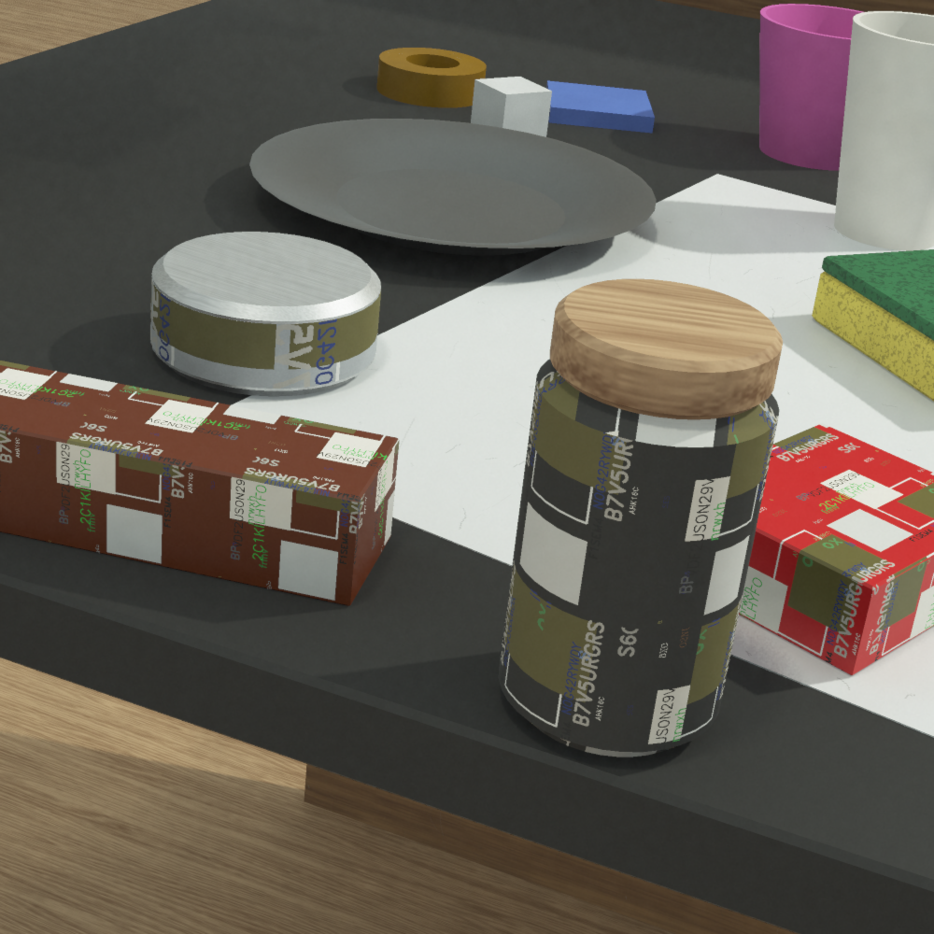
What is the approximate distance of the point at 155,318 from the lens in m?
0.63

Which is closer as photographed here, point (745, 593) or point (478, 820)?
point (478, 820)

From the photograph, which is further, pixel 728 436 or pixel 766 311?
pixel 766 311

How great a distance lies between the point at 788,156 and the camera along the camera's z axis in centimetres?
95.8

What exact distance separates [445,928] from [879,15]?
1078mm

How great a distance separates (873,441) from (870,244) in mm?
234

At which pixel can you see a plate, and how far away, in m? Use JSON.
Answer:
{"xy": [452, 185], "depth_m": 0.849}

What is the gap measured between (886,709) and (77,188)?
1.591ft

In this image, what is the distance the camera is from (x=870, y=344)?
2.316 feet

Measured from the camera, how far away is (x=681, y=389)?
39.4cm

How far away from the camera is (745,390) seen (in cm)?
40.0

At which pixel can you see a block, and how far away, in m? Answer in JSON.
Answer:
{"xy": [511, 105], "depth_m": 0.919}

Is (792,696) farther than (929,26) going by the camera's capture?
No

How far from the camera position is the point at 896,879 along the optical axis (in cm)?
41.5

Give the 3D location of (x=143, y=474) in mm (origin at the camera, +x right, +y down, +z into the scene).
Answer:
(-93, 2, 494)

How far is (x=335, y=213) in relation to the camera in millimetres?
772

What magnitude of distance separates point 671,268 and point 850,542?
307 mm

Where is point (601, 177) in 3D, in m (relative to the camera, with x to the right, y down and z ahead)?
(0.067, -0.144, 0.851)

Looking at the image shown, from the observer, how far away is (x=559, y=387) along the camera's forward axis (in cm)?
41.4
